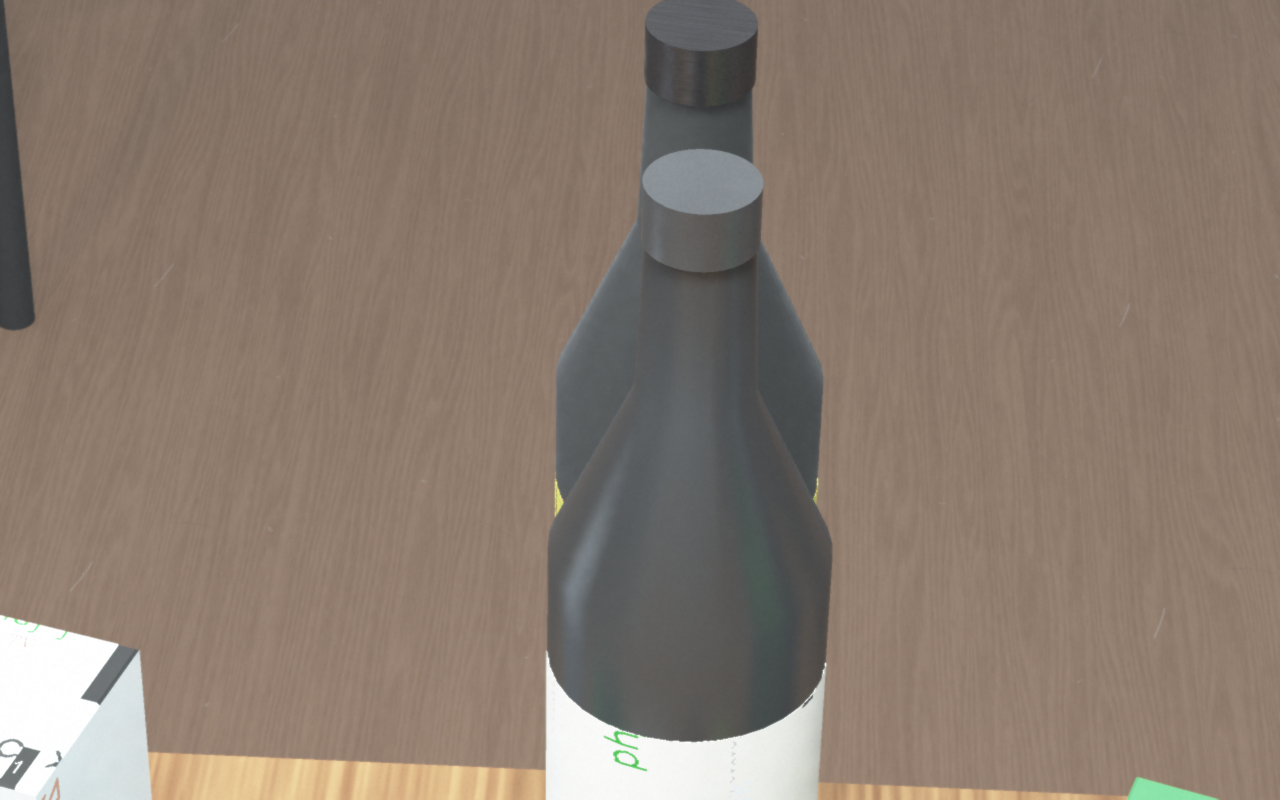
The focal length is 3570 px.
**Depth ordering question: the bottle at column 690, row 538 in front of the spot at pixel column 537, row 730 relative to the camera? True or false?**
true

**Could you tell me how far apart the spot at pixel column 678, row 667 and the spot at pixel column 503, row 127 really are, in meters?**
approximately 1.91 m

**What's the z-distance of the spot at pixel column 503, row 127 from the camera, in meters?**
approximately 2.82 m

